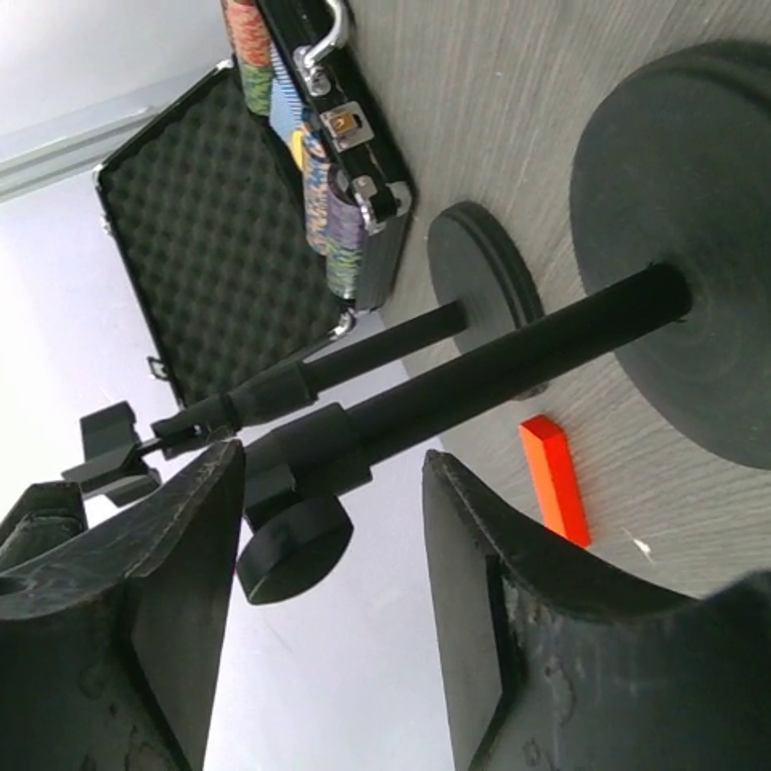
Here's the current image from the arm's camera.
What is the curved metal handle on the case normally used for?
Carrying the case
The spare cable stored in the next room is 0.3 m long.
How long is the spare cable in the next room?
The spare cable is 0.3 m long.
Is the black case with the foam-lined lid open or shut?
Open
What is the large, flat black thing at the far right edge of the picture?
A round stand base
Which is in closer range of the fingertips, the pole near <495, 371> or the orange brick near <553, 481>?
Should be the pole.
